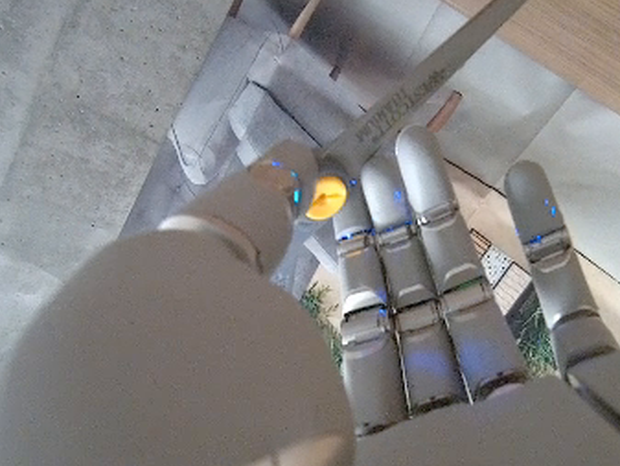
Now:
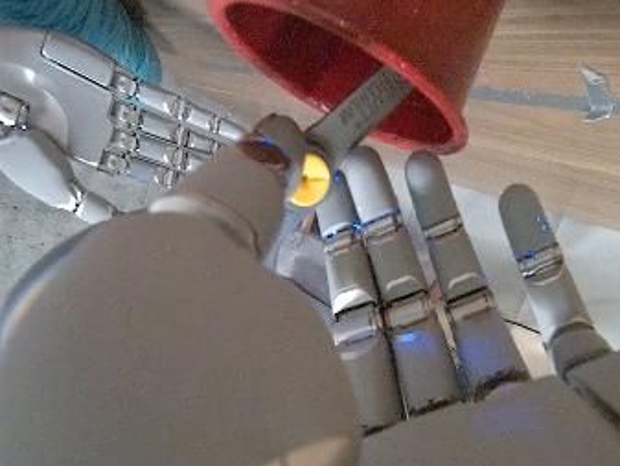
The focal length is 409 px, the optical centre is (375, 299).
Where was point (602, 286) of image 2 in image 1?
[589, 171]
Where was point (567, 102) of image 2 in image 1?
out of view
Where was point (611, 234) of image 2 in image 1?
[616, 121]
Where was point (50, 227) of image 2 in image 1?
out of view
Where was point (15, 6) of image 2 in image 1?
out of view
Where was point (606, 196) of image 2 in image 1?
out of view
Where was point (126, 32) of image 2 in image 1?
out of view
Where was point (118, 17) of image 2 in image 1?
out of view
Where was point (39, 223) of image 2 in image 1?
out of view
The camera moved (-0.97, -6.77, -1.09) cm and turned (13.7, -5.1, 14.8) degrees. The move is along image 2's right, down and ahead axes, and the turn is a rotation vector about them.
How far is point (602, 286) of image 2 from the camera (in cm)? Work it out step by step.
Same point in image 1: (589, 171)
Lens distortion: small, but non-square pixels can throw off triangulation
Depth: about 46.0 cm
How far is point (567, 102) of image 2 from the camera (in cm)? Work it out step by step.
Same point in image 1: out of view, so can't triangulate
Depth: about 25.6 cm
